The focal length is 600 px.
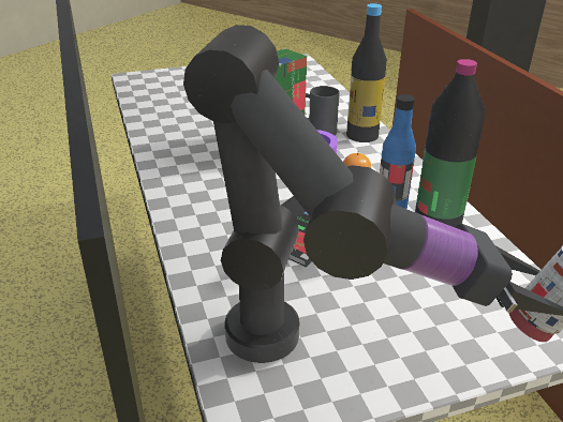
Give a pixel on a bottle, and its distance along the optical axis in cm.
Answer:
(367,81), 131.6 cm

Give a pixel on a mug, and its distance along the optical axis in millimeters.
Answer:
[324, 108], 1372 millimeters

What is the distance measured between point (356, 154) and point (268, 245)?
551mm

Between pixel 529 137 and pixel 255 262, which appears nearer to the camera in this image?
pixel 255 262

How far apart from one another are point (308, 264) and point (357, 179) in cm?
43.2

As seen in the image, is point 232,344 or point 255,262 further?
point 232,344

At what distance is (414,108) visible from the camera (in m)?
2.001

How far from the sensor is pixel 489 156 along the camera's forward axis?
5.437ft

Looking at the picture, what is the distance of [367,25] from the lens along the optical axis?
50.26 inches

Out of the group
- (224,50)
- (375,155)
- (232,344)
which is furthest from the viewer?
(375,155)

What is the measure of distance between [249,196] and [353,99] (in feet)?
2.336

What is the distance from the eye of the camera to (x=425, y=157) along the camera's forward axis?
1045mm

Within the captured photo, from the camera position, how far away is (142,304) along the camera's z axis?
190.8 cm

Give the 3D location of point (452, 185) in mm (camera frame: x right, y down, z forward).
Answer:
(292, -43, 1030)

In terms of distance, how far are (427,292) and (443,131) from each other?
0.264 meters

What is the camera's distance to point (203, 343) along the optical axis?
0.870 m

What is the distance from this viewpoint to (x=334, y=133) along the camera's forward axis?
141.9 centimetres

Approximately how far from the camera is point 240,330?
84.3 centimetres

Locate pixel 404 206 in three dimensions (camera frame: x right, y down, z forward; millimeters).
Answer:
(232, -9, 1133)
